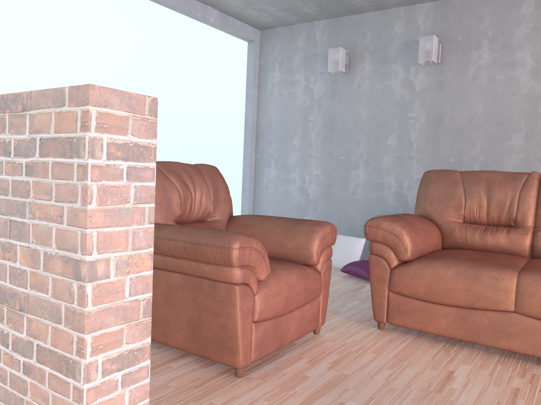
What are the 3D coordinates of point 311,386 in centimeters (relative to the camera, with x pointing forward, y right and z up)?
(194, 17, -77)

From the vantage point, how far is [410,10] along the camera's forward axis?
428cm

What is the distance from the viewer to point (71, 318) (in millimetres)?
1108

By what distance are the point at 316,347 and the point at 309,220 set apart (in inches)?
26.7

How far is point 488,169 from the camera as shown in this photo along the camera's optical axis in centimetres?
394

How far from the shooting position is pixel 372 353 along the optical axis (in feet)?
7.70

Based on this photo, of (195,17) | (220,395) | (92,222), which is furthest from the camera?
(195,17)

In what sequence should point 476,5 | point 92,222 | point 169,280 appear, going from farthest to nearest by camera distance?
point 476,5 → point 169,280 → point 92,222

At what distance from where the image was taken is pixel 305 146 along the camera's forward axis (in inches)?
194

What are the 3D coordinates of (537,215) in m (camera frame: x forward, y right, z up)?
(2.85, 1.62, -0.08)

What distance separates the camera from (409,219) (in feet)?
9.50

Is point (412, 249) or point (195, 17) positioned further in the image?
point (195, 17)

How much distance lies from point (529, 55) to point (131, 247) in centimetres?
377

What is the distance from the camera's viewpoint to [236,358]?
1.96m

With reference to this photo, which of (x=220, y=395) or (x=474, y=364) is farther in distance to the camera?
(x=474, y=364)

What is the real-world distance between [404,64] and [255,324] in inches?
126

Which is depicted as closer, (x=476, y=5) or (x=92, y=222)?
(x=92, y=222)

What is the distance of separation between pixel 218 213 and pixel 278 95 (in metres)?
2.70

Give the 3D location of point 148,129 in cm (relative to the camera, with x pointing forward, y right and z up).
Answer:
(119, -31, 18)

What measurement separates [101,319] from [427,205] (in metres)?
2.58

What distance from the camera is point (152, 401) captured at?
1.76 m

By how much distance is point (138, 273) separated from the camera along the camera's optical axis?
1.20 meters

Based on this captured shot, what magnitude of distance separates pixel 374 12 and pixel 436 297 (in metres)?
3.06
